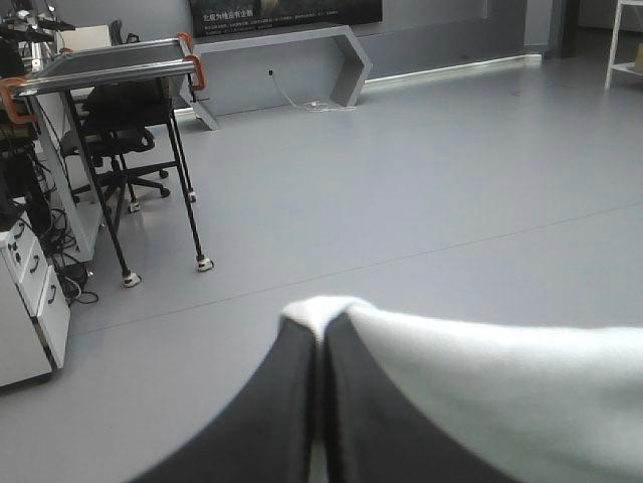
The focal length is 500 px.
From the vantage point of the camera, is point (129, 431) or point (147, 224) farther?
point (147, 224)

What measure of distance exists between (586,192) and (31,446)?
2288mm

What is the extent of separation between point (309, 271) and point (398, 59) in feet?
11.529

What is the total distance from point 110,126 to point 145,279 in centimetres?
68.9

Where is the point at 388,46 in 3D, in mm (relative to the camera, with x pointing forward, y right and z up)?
(4806, 684, 1638)

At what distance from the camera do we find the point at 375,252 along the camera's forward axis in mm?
2014

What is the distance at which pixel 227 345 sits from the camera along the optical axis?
1.636 metres

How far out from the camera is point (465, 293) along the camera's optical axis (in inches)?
66.75

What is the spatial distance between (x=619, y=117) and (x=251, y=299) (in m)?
2.591

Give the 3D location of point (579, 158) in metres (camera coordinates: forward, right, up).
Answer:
(2.592, 1.353, 0.301)

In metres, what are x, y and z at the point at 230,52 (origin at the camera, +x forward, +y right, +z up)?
(4.245, -0.737, 1.395)

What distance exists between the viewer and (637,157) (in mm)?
2531

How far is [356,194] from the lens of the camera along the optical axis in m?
2.536

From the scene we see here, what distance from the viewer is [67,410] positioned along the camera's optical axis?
1.484m

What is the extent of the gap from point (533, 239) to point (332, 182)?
1118 millimetres

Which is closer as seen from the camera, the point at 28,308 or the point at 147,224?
the point at 28,308

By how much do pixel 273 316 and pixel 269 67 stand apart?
3118 mm

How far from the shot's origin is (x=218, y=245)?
2267mm

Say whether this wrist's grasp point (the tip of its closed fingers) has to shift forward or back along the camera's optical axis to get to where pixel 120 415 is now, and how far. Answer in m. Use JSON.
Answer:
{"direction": "forward", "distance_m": 1.319}

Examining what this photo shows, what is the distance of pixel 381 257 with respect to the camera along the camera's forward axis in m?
1.969

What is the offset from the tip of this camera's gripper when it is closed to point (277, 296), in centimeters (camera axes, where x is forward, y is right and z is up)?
(171.9, -14.8, -26.4)

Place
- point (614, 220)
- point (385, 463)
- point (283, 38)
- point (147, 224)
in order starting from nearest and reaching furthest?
point (385, 463) → point (614, 220) → point (147, 224) → point (283, 38)

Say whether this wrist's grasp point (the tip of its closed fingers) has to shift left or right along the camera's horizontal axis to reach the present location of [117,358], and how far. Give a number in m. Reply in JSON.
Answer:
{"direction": "left", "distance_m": 0.667}

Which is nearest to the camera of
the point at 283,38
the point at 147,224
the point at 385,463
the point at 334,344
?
the point at 385,463

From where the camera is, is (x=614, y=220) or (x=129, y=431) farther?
(x=614, y=220)

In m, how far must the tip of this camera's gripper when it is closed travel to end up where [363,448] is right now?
0.055

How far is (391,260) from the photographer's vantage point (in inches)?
76.50
